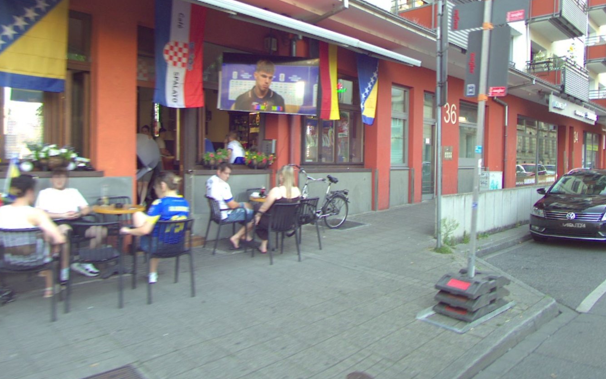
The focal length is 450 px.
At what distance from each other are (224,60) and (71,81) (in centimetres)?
245

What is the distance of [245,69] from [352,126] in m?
3.60

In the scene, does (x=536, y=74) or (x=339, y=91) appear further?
(x=536, y=74)

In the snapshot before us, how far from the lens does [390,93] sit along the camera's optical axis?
12393mm

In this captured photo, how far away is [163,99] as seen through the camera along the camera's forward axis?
6.29m

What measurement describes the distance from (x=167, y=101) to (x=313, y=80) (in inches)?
101

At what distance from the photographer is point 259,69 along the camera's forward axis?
7.62 m

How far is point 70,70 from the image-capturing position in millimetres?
5824

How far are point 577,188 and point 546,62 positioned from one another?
355 inches

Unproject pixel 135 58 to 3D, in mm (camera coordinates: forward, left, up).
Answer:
(6246, 2397, 1809)

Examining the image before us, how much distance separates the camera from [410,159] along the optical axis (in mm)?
12040

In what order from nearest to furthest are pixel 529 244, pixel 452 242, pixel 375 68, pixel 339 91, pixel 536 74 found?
pixel 452 242, pixel 529 244, pixel 375 68, pixel 339 91, pixel 536 74

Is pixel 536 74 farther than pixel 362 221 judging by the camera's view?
Yes

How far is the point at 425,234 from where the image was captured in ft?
26.8

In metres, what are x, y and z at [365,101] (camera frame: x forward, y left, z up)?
(9.71, -1.34, 1.84)

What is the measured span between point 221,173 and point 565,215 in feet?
21.6

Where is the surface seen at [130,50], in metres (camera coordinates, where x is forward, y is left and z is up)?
(6.16, 2.45, 1.90)

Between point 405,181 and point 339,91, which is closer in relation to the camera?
point 339,91

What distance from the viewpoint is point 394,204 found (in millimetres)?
11462

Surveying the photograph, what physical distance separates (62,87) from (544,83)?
1570cm

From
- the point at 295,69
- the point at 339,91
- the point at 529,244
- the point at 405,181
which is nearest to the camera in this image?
the point at 295,69

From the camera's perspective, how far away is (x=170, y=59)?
6406 millimetres

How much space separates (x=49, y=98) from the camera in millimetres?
5711
